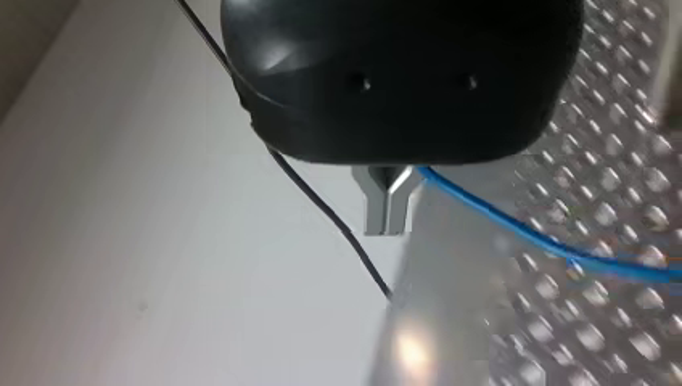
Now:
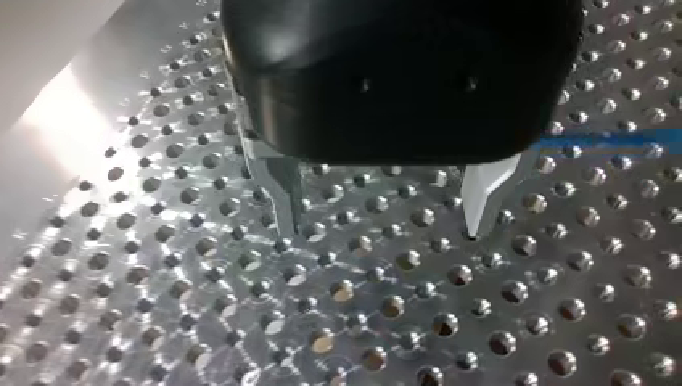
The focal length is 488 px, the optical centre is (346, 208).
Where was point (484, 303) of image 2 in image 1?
out of view
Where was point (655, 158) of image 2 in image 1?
out of view
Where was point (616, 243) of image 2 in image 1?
out of view
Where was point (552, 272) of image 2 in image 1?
out of view
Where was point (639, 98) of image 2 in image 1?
out of view
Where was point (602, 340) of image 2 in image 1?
out of view
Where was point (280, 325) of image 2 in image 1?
out of view
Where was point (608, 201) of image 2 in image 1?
out of view
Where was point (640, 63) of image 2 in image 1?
out of view
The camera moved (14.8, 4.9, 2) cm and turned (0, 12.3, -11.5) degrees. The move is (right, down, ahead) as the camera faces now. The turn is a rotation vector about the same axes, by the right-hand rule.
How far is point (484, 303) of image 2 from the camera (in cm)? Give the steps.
In image 1: out of view, so can't triangulate
Depth by eye ≈ 18.0 cm
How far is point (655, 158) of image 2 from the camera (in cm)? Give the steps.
In image 1: out of view, so can't triangulate
Depth by eye ≈ 20.4 cm
